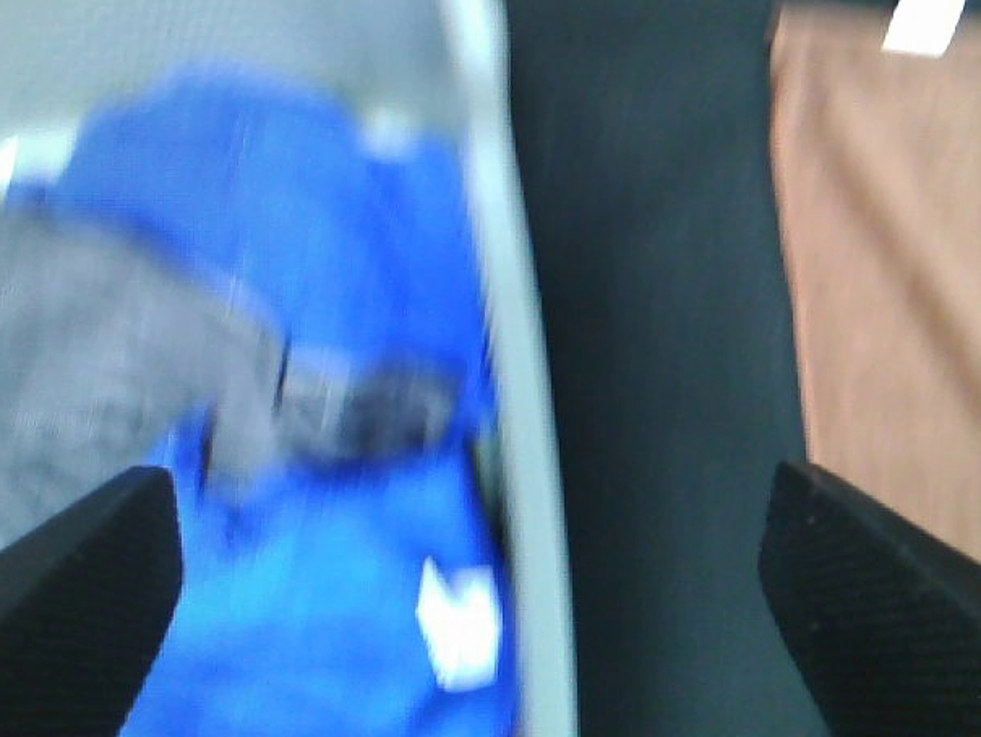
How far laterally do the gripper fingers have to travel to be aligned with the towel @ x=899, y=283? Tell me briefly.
For the towel @ x=899, y=283: 7.8 inches right.
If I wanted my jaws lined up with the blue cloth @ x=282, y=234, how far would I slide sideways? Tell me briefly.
Just about 2.7 inches left.
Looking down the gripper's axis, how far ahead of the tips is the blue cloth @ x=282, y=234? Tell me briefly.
7.4 inches.
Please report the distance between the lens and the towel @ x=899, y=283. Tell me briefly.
Approximately 14.5 inches.
